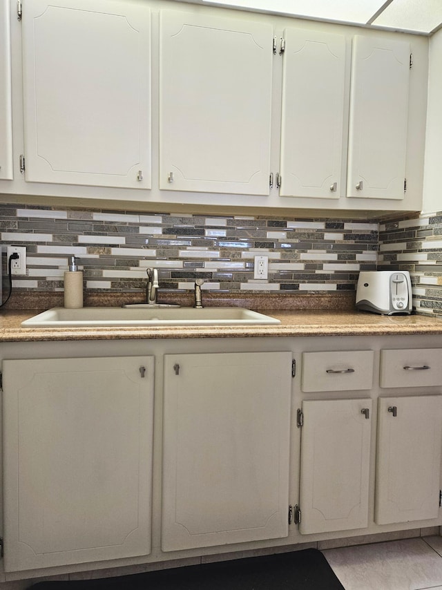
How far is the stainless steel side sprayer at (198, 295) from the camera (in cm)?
196.8
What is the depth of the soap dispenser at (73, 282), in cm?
182.8
